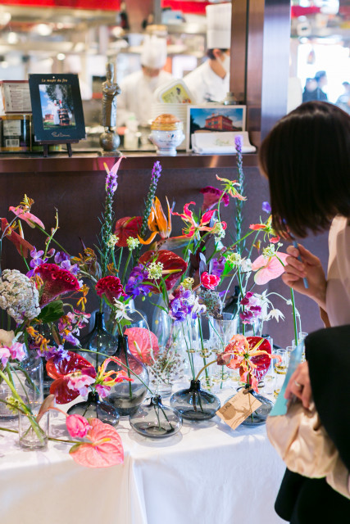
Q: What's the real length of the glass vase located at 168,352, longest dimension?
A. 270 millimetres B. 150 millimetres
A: A
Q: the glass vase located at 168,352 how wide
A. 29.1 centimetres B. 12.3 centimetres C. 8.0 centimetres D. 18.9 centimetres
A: C
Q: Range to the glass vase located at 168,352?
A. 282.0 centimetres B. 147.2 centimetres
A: A
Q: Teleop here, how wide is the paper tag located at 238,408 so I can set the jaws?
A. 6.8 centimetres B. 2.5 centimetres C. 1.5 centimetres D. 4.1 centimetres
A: A
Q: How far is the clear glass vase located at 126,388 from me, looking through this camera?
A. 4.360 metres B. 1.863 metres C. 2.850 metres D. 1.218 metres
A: C
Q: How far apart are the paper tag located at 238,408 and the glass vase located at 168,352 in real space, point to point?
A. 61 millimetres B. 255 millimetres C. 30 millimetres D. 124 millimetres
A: B
